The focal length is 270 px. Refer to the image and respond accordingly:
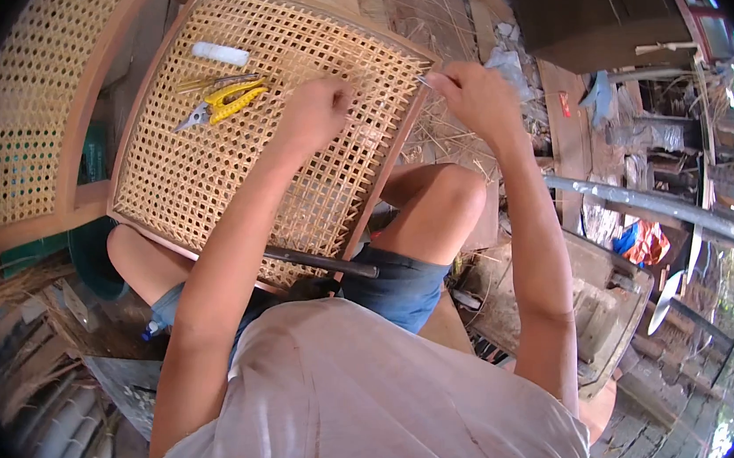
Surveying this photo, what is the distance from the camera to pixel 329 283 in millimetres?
449

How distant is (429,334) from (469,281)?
1.233ft

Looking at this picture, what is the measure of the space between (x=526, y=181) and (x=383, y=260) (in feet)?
0.927

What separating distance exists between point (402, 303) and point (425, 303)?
0.191 feet

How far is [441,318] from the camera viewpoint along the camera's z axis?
3.308 feet

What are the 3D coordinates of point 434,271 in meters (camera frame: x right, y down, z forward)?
(0.116, 0.072, 0.450)

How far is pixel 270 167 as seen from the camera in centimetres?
26.5

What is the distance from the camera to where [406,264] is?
452mm

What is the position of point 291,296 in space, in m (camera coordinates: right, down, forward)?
(-0.128, 0.113, 0.435)

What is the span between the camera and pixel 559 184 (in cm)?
87.7

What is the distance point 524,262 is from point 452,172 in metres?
0.212

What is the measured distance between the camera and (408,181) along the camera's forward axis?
1.785 feet

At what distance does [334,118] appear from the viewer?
29.7 centimetres

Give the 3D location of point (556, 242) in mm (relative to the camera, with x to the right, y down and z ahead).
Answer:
(212, 14, 250)

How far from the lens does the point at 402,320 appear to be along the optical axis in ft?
1.529

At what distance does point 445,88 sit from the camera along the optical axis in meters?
0.282

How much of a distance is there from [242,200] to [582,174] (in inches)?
62.90
